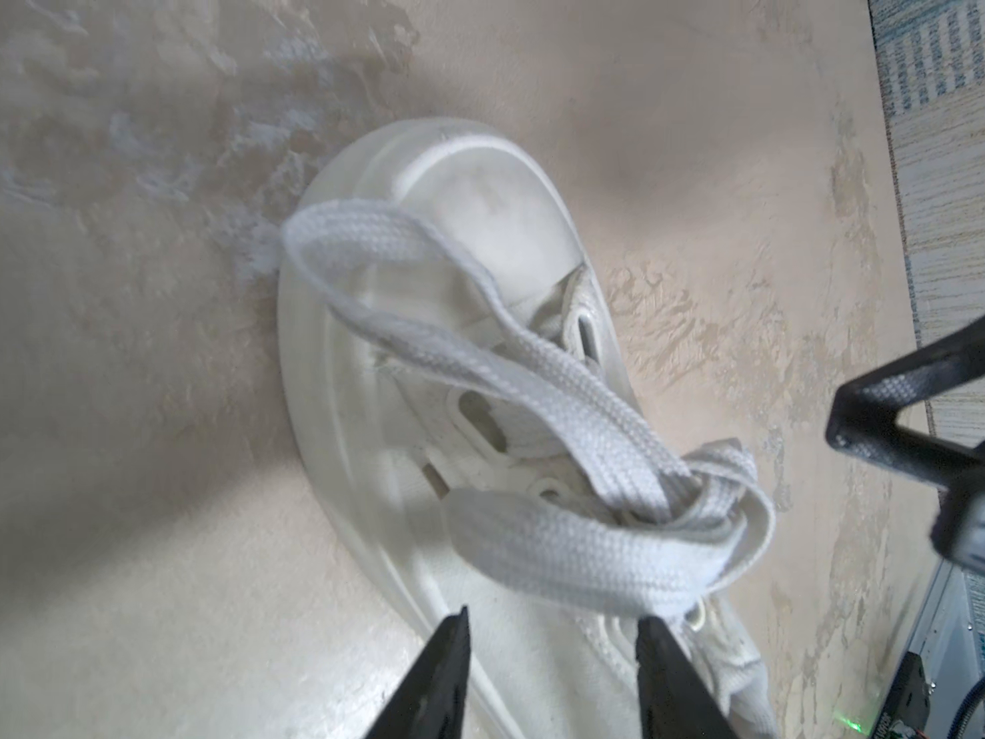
(1) sideways + vertical offset from gripper axis to the sneaker
Solution: right 1 millimeter, up 20 millimeters
